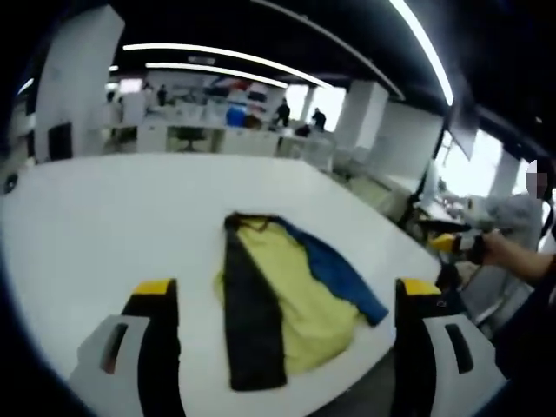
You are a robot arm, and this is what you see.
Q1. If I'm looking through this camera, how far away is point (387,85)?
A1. Approximately 344.4cm.

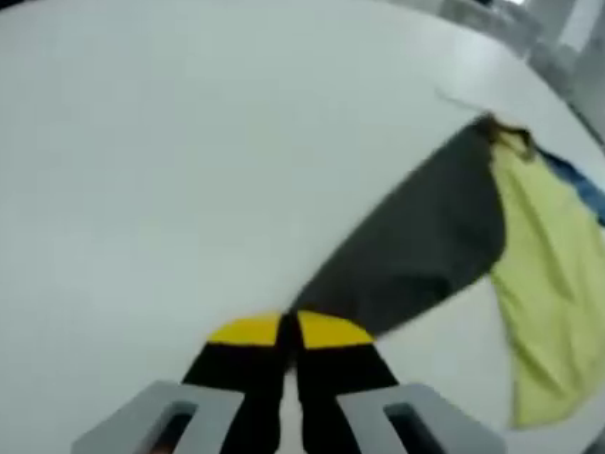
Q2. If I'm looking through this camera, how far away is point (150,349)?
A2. Approximately 17.7cm.

